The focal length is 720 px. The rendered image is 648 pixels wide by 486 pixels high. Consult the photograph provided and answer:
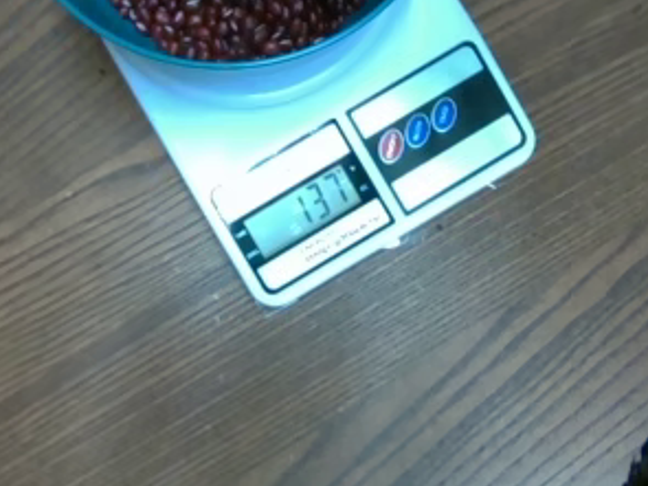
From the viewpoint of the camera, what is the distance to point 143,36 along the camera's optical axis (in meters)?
0.300

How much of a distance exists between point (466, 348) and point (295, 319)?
8.3 centimetres

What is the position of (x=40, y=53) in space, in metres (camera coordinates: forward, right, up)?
(0.349, -0.142, 0.094)

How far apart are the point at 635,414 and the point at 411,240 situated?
0.135 m

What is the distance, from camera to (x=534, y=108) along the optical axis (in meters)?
0.356

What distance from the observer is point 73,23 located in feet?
1.150

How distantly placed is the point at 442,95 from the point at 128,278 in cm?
17.3

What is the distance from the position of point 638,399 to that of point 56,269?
11.33 inches

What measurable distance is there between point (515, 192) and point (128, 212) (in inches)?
7.44

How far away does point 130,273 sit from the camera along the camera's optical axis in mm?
343

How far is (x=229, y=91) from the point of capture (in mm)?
322

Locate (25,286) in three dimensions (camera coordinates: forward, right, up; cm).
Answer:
(34.1, -14.6, -2.1)

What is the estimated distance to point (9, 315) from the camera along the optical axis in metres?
0.339

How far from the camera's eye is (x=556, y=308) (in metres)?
0.350

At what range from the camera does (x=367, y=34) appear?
330 mm

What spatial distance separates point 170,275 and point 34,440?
10.2cm

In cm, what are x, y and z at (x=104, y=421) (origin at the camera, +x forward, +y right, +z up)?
(33.8, -10.6, -8.5)

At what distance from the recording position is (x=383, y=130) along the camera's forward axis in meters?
0.333
